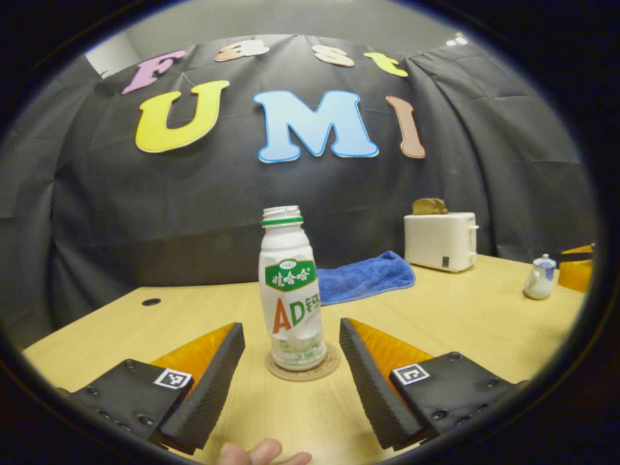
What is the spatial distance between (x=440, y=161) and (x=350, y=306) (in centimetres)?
78.0

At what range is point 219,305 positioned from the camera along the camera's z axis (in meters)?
0.441

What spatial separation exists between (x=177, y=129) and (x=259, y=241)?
1.632 ft

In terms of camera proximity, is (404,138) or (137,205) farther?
(404,138)

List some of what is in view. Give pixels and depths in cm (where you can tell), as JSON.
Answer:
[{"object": "white water bottle", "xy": [291, 290]}, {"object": "round coaster", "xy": [303, 373], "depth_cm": 20.1}]

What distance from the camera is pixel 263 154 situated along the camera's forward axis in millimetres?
546

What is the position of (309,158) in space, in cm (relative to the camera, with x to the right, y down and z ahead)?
(0.3, -24.3, 57.2)

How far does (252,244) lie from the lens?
0.580 metres

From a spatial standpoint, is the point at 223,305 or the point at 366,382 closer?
the point at 366,382

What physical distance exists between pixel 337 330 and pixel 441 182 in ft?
2.570

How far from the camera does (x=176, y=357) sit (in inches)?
2.97

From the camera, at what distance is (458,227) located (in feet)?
1.478

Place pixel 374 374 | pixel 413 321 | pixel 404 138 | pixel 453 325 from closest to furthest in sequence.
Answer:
pixel 374 374, pixel 453 325, pixel 413 321, pixel 404 138

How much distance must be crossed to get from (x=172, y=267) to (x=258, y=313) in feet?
1.197

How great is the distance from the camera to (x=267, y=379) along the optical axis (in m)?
0.193

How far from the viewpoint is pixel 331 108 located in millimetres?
574

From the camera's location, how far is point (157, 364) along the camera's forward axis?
0.206 ft

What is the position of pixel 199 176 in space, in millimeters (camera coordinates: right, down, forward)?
(-317, -188, 524)
